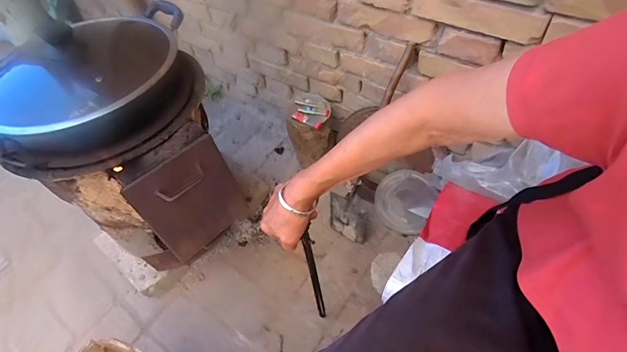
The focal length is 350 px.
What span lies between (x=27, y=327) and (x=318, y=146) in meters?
0.843

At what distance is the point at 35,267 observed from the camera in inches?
37.66

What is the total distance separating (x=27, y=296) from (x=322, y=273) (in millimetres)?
748

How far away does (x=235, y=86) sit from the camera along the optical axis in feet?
4.182

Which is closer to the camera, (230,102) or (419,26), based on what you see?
(419,26)

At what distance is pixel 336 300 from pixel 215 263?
0.330 meters

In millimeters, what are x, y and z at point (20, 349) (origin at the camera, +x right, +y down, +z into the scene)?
(-687, 407, 850)

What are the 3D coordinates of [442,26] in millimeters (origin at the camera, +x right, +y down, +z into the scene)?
(246, -284, 662)

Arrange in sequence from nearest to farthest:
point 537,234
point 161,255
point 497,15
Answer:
point 537,234
point 497,15
point 161,255

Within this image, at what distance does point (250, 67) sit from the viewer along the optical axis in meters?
1.122

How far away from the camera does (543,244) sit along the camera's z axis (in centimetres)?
37.9

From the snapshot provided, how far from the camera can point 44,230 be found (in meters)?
1.009

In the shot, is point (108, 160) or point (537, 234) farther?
point (108, 160)

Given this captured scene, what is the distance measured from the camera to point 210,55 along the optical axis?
122.7cm

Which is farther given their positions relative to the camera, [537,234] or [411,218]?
[411,218]

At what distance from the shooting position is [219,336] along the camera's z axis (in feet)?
2.758

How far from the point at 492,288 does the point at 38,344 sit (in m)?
1.002

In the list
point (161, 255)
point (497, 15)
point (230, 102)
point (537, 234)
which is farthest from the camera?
point (230, 102)

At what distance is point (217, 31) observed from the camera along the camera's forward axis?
110.7cm

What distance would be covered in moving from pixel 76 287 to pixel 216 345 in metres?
0.407

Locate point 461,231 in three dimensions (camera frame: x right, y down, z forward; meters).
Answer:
(0.258, 0.096, 0.609)

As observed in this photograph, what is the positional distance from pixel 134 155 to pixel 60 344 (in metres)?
0.571

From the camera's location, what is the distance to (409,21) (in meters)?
0.694
